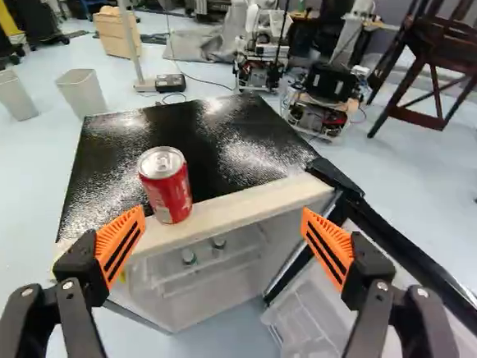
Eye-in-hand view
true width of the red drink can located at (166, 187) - 5 cm.
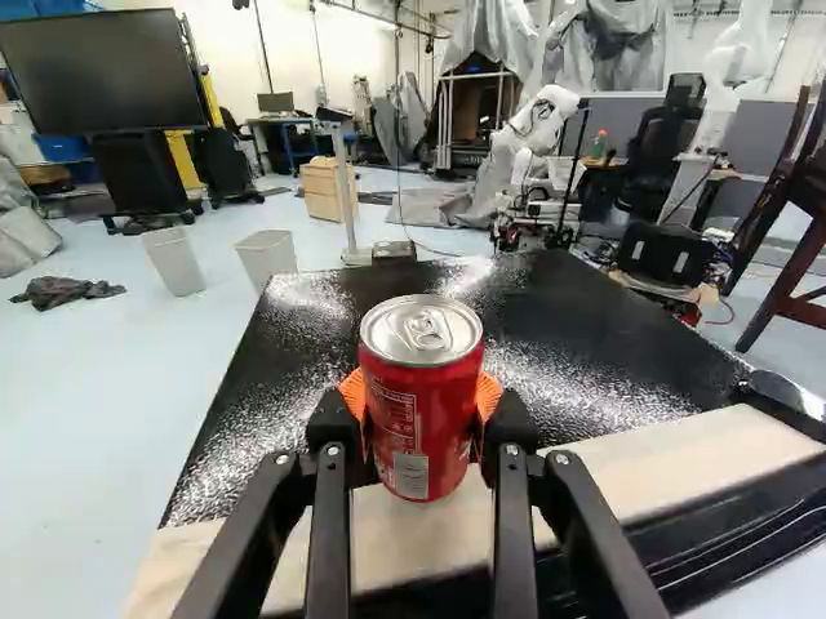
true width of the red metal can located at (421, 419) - 5 cm.
